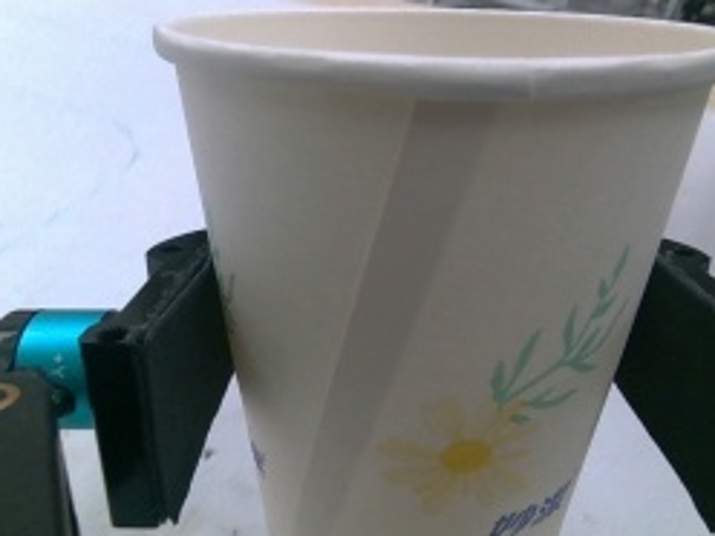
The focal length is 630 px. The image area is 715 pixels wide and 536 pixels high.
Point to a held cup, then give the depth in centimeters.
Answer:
[445,312], 6.5 centimeters

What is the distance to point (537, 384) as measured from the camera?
0.072 meters

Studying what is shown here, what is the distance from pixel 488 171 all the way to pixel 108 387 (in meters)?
0.048

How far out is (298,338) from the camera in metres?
0.074

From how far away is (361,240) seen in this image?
0.205ft

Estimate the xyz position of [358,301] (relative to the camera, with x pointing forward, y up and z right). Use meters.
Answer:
(0.067, -0.004, 0.000)

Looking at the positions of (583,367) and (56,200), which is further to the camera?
(56,200)

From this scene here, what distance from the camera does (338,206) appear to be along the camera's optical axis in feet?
0.202

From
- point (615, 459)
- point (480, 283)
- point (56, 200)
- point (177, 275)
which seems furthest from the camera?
point (56, 200)

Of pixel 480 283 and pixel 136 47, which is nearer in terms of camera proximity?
pixel 480 283

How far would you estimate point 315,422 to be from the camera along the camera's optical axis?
0.259ft

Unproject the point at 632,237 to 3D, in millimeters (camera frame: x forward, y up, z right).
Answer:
(67, 3, 30)

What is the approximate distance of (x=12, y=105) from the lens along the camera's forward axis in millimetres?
274

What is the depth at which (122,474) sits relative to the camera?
0.076 m

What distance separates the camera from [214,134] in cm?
6.8

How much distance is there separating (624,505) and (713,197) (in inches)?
6.82

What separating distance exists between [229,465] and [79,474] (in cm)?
3.4
